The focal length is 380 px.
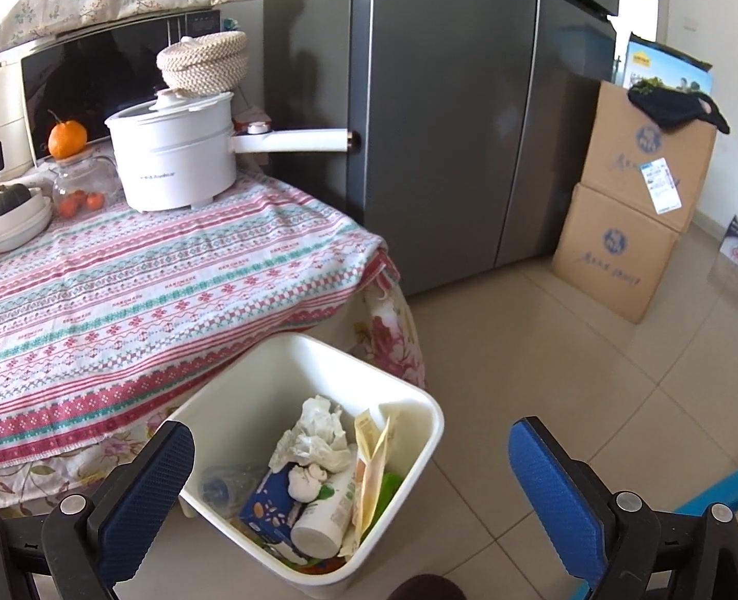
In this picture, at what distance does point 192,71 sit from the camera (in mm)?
520

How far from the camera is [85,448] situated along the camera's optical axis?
277 mm

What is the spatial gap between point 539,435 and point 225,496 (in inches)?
14.92

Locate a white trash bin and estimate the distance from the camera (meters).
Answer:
[407, 390], 0.386 meters

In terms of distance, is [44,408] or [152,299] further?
[152,299]

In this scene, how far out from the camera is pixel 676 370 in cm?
80.3

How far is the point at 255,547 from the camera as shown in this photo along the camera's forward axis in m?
0.242

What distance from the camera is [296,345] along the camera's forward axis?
1.440ft

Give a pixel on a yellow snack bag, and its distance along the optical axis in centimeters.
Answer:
(371, 470), 31.5 centimeters

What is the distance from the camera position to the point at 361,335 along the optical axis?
589 mm

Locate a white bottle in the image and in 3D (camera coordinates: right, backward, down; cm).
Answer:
[325, 519], at (-4.2, -34.0, 22.0)

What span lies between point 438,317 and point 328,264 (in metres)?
0.508

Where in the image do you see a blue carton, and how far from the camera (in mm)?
(271, 501), 348 mm

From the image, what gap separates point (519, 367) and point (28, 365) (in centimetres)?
85.8

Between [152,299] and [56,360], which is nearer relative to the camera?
[56,360]

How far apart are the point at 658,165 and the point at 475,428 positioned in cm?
79.5

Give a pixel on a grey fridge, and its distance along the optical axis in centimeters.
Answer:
(456,114), 67.2 centimeters

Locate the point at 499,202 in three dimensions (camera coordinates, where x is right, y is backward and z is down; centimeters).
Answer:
(31.9, -88.2, -23.7)

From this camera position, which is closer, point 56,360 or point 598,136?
point 56,360

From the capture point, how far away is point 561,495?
0.064 m

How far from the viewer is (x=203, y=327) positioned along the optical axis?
1.178 ft

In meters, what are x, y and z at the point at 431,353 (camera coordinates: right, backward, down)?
(0.132, -0.804, 0.112)
